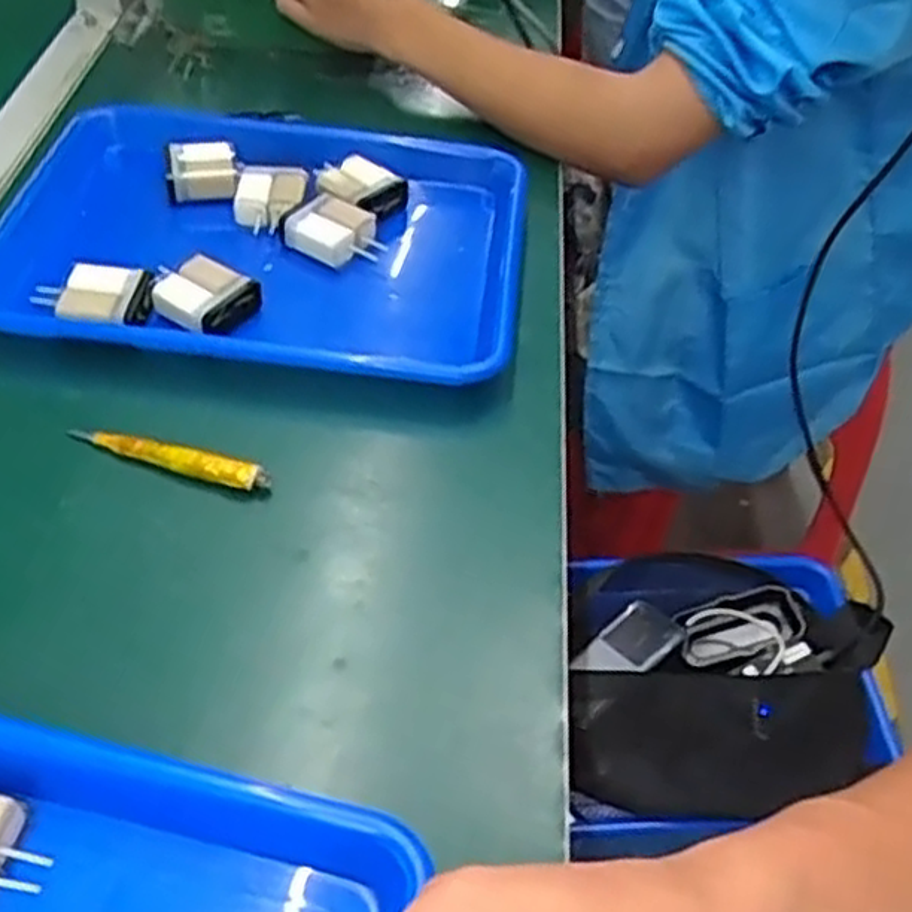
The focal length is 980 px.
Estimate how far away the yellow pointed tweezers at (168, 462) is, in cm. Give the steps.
Opposite edges: (68, 433), (269, 482)
Real size across the view: about 11.4 cm
Size in the image = sqrt((269 - 68)^2 + (482 - 433)^2) = 207 px
Distance from the camera = focal length * real size / size in the image = 980 * 11.4 / 207 = 54.0 cm
